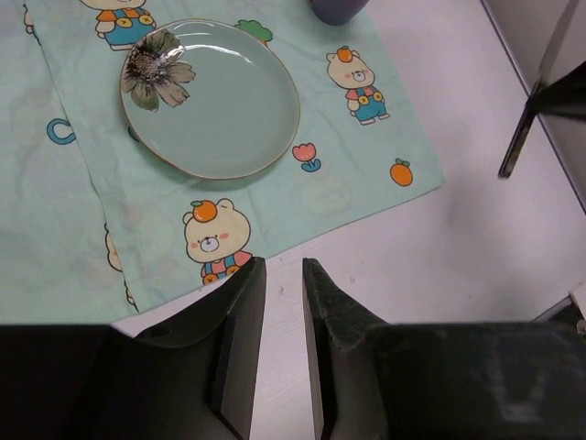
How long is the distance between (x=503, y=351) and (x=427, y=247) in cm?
46.9

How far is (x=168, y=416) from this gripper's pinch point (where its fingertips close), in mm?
99

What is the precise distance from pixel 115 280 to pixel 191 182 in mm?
124

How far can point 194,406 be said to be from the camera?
6.1 cm

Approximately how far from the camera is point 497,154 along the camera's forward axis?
566 mm

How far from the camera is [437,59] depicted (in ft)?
1.86

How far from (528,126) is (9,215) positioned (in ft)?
1.73

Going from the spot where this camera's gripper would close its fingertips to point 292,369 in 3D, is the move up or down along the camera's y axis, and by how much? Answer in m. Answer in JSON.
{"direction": "down", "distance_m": 0.137}

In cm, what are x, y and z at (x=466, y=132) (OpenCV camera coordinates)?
(26.5, -14.4, 55.2)

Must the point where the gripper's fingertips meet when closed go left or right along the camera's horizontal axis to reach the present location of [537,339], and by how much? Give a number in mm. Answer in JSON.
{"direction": "right", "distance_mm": 28}

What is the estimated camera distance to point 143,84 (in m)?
0.38

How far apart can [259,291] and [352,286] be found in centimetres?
29.8

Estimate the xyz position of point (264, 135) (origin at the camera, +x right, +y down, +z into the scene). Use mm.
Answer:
(-37, -107, 427)

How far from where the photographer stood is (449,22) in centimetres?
60.1

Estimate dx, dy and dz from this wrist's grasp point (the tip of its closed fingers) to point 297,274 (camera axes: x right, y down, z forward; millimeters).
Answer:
(8, 39, 254)

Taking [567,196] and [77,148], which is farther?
[567,196]

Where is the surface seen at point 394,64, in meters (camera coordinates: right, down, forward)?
(0.147, -0.240, 0.532)

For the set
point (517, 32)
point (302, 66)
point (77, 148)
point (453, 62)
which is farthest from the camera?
point (517, 32)

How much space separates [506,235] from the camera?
530mm

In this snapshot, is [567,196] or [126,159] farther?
[567,196]

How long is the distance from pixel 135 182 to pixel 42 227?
3.62 inches

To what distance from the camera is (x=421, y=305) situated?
0.45m

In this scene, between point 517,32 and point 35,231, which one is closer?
point 35,231

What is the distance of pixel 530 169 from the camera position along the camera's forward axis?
1.920ft

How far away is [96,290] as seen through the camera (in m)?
0.33

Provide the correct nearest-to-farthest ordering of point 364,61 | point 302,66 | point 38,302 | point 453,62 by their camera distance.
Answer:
point 38,302
point 302,66
point 364,61
point 453,62

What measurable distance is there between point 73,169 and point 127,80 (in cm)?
10.8
